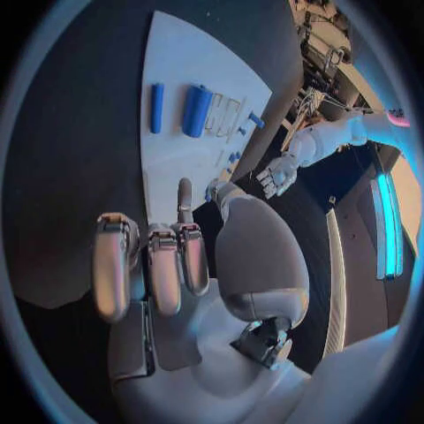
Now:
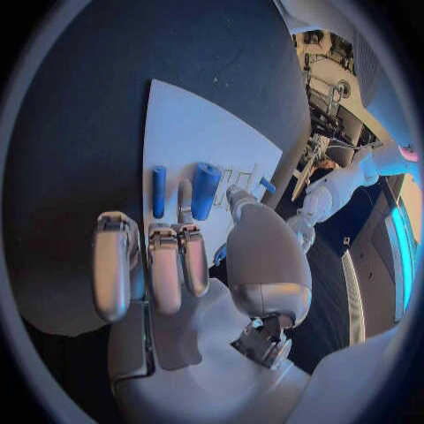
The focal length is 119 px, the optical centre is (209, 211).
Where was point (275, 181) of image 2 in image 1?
[264, 119]
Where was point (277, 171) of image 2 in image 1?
[267, 111]
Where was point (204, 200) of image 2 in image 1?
[198, 116]
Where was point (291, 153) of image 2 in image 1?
[281, 97]
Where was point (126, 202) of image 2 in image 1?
[126, 120]
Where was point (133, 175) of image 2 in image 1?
[133, 93]
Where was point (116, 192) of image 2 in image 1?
[116, 110]
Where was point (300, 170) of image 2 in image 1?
[291, 122]
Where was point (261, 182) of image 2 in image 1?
[251, 117]
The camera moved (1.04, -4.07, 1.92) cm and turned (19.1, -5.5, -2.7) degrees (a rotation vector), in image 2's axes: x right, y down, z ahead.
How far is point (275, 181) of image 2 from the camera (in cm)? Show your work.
Match in image 1: (264, 119)
Lens distortion: too large to triangulate
Depth by eye ~ 42.0 cm
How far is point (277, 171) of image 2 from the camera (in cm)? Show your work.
Match in image 1: (267, 111)
Lens distortion: too large to triangulate
Depth by eye ~ 38.8 cm
